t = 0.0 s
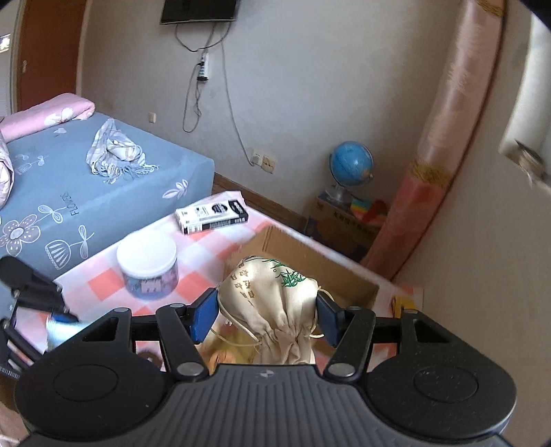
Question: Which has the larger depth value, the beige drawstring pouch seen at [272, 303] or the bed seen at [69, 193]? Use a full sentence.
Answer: In this photo, of the beige drawstring pouch seen at [272, 303] and the bed seen at [69, 193], the more distant one is the bed.

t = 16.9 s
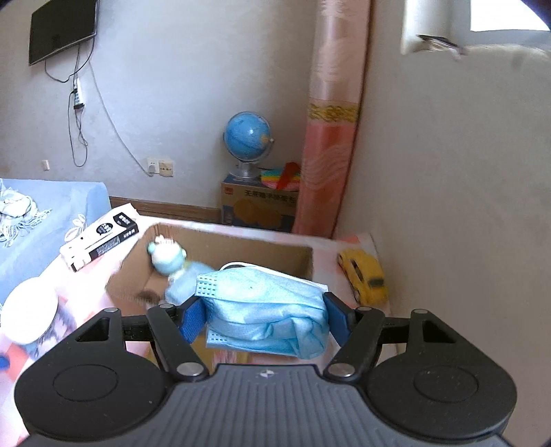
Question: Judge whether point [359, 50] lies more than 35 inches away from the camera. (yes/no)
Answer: no

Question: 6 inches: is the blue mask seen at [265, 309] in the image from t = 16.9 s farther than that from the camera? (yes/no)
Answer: no

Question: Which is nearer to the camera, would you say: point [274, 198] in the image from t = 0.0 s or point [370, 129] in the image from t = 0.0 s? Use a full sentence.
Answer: For point [274, 198] in the image from t = 0.0 s versus point [370, 129] in the image from t = 0.0 s, closer to the camera is point [370, 129] in the image from t = 0.0 s.

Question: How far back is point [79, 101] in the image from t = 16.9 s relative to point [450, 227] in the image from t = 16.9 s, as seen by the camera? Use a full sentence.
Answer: Depth-wise, point [79, 101] in the image from t = 16.9 s exceeds point [450, 227] in the image from t = 16.9 s by 32.7 inches.

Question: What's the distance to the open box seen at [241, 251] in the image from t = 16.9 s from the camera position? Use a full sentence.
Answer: The camera sees the open box seen at [241, 251] in the image from t = 16.9 s at a depth of 13.5 inches.

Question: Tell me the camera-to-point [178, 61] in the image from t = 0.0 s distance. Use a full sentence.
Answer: Point [178, 61] in the image from t = 0.0 s is at a depth of 56.2 inches.

